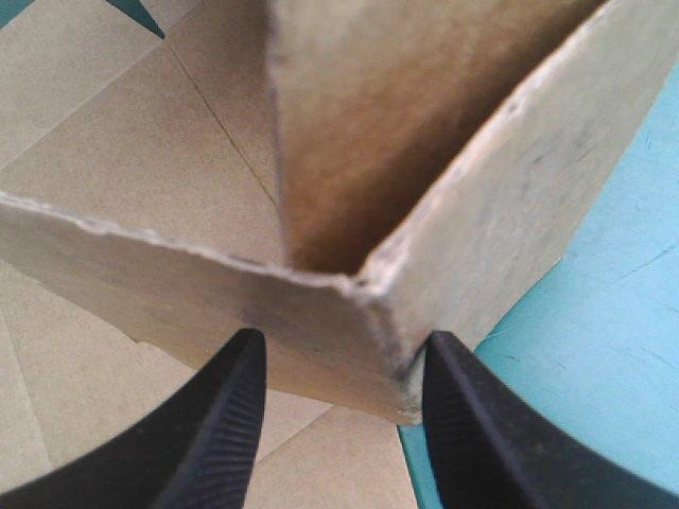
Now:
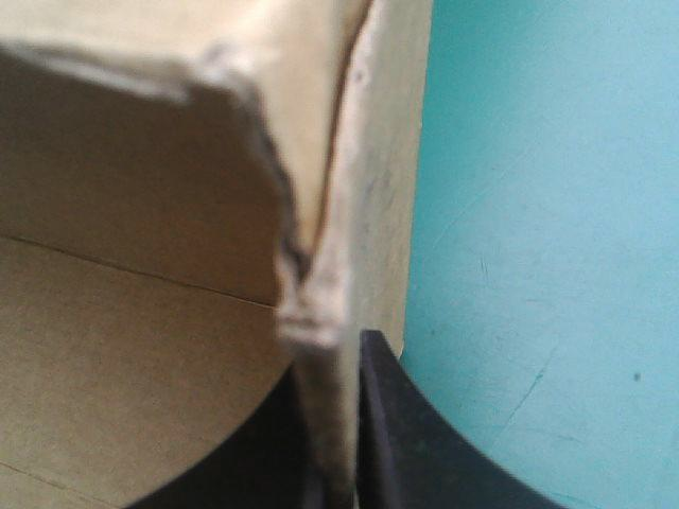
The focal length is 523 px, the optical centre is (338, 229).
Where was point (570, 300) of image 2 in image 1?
out of view
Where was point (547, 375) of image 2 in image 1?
[670, 254]
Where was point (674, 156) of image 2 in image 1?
out of view
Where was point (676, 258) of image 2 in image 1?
out of view
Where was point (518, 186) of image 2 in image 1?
out of view
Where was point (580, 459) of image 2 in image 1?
[672, 330]
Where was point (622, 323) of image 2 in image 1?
out of view
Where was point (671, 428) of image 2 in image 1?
out of view
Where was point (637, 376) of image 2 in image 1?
out of view
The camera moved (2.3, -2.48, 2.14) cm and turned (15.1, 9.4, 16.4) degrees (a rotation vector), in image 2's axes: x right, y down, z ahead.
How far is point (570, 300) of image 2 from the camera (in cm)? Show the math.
In image 1: out of view, so can't triangulate
Estimated depth ≈ 23.4 cm
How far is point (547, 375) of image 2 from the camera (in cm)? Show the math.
In image 1: (670, 254)
Lens distortion: small
Corrected for the turn = (670, 254) rotated by (-15.1, -9.4, -16.4) degrees = (580, 308)
Disparity in y = 308 - 375 = -67 px
Pixels from centre = 308 - 229 = 79 px
Depth = (focal length × move down - pixels from centre × move ahead) / disparity = (523 × (-2.48) - 79 × 2.14) / (-67) = (-1297.04 - 169.06) / (-67) = -1466.1 / (-67) = 21.9 cm
